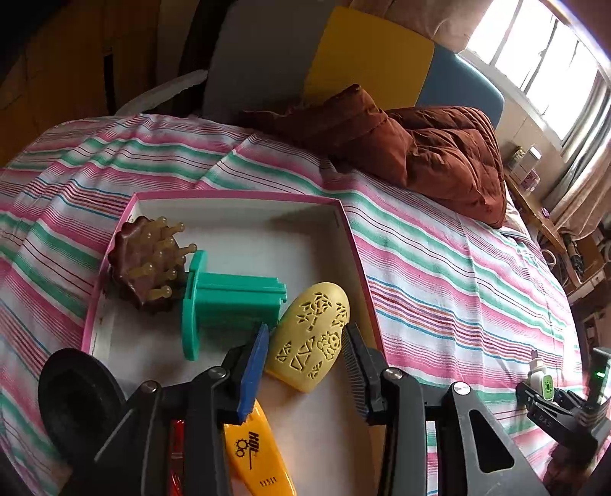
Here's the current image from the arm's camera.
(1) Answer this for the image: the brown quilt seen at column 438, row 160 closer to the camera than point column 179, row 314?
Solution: No.
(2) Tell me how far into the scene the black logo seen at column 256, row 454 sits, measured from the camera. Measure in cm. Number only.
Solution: 8.7
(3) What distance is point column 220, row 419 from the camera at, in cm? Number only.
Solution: 6.3
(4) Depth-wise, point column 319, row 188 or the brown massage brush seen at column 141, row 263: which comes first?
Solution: brown massage brush seen at column 141, row 263
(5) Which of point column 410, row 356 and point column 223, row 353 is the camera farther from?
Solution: point column 410, row 356
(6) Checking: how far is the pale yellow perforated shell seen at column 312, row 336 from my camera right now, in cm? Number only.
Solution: 13.1
